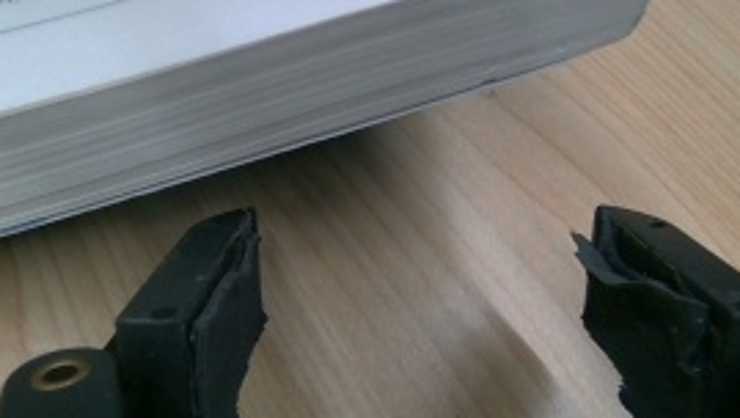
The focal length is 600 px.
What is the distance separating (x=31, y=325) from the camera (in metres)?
0.103

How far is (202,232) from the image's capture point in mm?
85

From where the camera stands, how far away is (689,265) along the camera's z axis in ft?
0.249

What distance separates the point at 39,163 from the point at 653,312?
83 mm

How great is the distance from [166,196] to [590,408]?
0.091 m

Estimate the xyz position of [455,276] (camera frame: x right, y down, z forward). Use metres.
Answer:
(0.017, 0.013, 0.120)

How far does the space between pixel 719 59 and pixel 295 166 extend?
12.4cm

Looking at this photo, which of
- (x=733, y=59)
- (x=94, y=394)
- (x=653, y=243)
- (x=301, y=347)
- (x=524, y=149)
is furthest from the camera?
(x=733, y=59)

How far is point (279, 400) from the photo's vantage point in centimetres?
10.3

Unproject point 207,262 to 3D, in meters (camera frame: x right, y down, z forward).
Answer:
(-0.020, 0.007, 0.076)

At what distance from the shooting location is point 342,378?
0.106 meters

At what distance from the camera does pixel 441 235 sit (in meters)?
0.124

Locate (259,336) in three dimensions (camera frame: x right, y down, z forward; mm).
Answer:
(-19, 23, 106)

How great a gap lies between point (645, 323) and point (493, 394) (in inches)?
1.56

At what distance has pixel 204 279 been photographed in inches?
2.84

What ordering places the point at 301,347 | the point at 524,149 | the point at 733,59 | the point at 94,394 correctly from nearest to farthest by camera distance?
1. the point at 94,394
2. the point at 301,347
3. the point at 524,149
4. the point at 733,59

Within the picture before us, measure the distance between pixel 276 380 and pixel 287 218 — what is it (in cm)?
3.2

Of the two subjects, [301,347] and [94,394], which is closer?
[94,394]

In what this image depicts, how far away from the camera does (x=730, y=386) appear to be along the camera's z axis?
67 millimetres

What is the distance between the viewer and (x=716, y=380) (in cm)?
6.7

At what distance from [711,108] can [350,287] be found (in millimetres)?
109

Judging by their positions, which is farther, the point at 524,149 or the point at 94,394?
the point at 524,149

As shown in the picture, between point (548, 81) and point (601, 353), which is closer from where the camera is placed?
point (601, 353)
